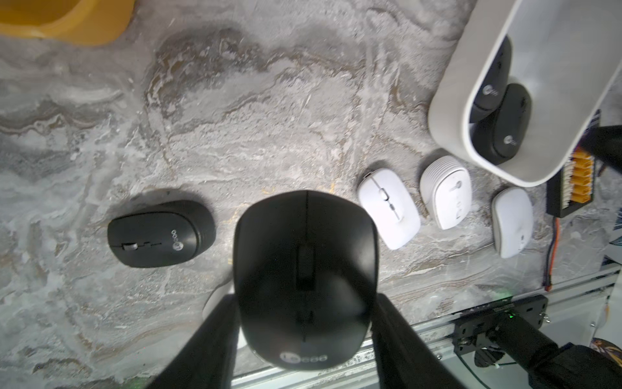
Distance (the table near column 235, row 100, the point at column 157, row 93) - 69 mm.
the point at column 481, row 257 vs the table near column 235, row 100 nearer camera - The table near column 235, row 100.
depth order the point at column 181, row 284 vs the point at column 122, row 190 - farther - The point at column 181, row 284.
